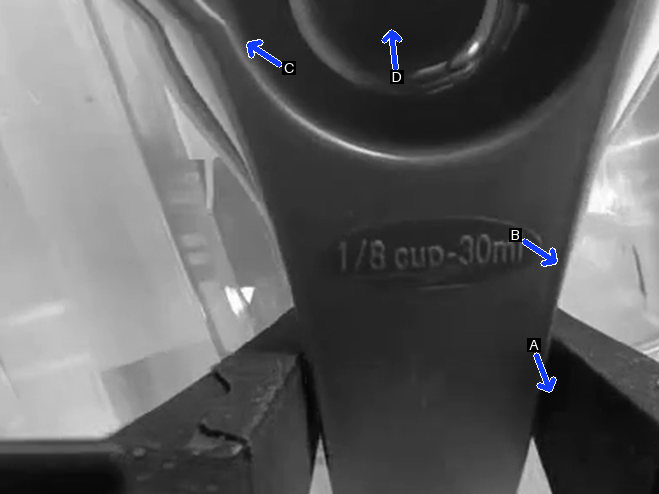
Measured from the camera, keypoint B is 75 mm away.
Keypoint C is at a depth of 69 mm.
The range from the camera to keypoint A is 86 mm.
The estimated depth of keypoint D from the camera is 75 mm.
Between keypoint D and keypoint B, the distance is 38 mm.
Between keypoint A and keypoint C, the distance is 66 mm.
